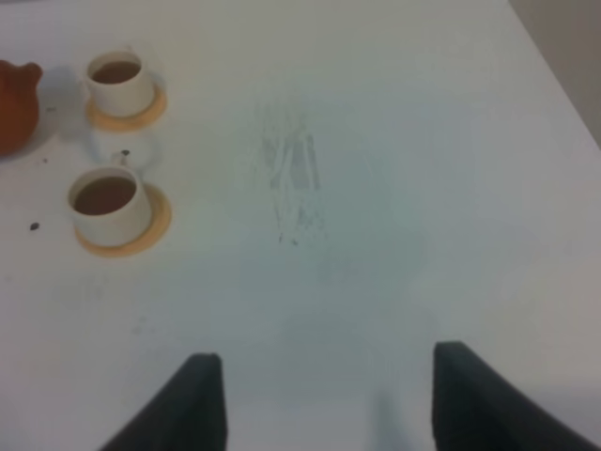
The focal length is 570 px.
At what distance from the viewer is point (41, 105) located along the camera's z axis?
0.550 m

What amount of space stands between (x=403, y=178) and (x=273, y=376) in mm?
202

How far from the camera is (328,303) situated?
40.8cm

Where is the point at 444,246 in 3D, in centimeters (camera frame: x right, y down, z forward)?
(10.8, 1.5, 43.7)

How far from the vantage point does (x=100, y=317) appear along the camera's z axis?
406 millimetres

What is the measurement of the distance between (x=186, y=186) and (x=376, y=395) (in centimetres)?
23.3

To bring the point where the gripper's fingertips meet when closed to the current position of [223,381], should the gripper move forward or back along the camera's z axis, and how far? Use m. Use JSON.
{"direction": "forward", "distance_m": 0.254}

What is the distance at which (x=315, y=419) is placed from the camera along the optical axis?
0.357 m

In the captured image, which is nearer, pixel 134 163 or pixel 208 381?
pixel 208 381

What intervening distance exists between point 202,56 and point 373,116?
0.194 m

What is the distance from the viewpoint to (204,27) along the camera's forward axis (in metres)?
0.624

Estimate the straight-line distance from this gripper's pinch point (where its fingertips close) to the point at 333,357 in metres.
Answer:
0.270

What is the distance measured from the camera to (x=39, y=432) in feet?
1.167

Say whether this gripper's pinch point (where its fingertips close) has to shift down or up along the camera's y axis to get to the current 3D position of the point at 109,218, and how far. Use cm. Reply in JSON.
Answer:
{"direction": "up", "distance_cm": 3.6}

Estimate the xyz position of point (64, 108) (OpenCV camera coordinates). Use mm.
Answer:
(-225, -112, 546)

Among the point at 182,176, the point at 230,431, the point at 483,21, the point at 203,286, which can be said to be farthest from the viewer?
the point at 483,21

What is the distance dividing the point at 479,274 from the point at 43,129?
1.319ft

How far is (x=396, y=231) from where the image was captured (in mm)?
447

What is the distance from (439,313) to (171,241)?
0.208 m

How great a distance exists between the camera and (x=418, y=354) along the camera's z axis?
383mm

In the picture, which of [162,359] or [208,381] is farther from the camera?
[162,359]

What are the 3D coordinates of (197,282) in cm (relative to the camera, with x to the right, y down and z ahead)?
(-7.7, 4.1, 42.2)

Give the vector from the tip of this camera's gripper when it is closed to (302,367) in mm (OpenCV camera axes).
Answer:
(-2, 63, 258)

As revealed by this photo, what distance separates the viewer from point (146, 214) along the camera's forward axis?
0.437 meters

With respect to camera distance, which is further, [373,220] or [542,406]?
[373,220]

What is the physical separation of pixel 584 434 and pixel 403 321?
127 mm

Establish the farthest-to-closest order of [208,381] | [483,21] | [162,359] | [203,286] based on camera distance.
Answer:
[483,21] → [203,286] → [162,359] → [208,381]
